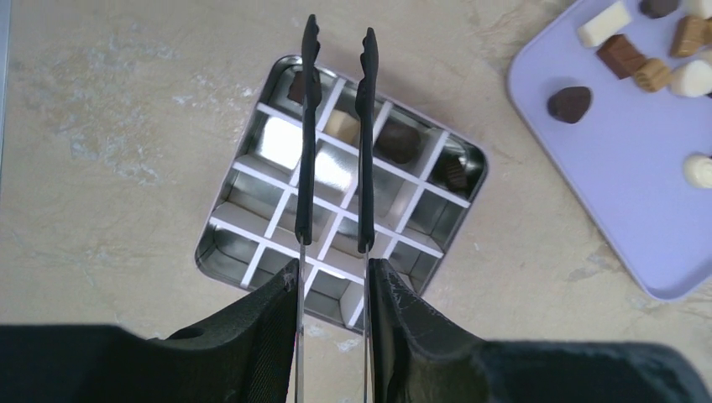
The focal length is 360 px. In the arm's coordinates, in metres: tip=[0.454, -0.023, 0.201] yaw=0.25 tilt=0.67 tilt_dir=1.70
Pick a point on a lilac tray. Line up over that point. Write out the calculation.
Lilac tray: at (619, 153)
Where the gripper would land: (335, 209)
Offset right in the picture ≈ 0.271 m
Offset up in the picture ≈ 0.041 m
Picture right, in the arm's axes = (cos(yaw), sin(yaw)) = (cos(0.25), sin(0.25)) = (0.969, 0.247)
Picture up, in the arm's axes = (-sin(yaw), cos(yaw)) = (-0.247, 0.969)
Move = offset right × picture right + offset up × picture up = 0.271 × (0.969, 0.247) + 0.041 × (-0.247, 0.969) = (0.252, 0.107) m
New position = tip + move = (0.454, -0.023) + (0.252, 0.107) = (0.706, 0.084) m
Distance to move = √(0.252² + 0.107²) = 0.274 m
Lined up to begin with (within 0.02 m)? 0.274 ≥ 0.02, so no
